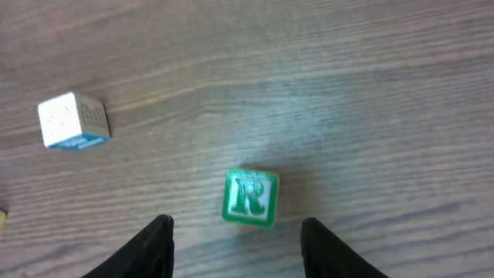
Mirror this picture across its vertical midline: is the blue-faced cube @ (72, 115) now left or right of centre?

Right

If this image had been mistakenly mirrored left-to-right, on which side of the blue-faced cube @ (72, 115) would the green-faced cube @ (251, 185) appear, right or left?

Left

